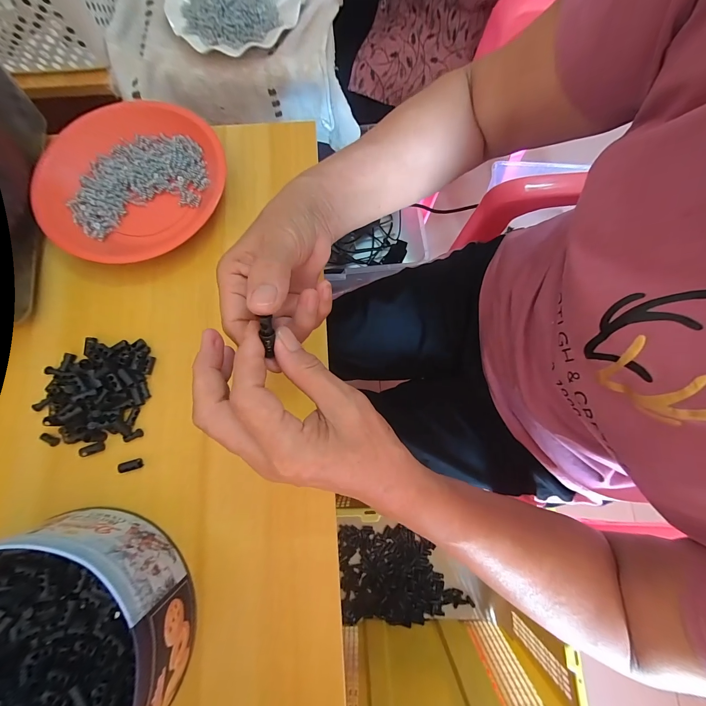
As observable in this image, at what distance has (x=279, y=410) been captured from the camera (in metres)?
0.160

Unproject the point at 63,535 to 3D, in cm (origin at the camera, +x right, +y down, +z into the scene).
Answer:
(-21.0, 13.2, 22.0)

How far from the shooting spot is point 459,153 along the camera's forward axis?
0.294 metres

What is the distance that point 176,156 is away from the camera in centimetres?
34.0

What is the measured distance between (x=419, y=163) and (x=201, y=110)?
0.385 meters

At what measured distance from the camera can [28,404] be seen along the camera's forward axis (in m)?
0.289

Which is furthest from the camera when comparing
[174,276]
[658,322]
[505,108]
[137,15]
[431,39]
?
[431,39]

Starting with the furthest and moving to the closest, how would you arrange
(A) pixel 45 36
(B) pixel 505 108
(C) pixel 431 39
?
(C) pixel 431 39, (A) pixel 45 36, (B) pixel 505 108

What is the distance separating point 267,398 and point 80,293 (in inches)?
11.78

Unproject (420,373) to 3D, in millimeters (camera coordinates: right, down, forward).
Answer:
(95, 29, 430)

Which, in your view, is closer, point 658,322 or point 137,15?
point 658,322

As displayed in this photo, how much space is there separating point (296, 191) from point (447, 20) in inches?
20.88

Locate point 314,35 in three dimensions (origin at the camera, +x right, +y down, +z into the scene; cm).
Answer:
(-5.3, -43.5, 41.7)

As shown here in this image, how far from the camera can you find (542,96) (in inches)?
8.95

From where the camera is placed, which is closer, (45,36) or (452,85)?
(452,85)

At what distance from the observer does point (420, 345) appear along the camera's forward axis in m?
0.433

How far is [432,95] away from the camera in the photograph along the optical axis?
271 mm

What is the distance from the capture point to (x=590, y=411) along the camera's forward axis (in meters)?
0.231

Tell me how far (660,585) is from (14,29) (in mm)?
858

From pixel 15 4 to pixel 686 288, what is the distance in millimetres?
709

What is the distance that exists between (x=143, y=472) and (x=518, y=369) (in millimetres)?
385

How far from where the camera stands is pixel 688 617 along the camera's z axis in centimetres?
18.3

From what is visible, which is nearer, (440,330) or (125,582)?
(125,582)
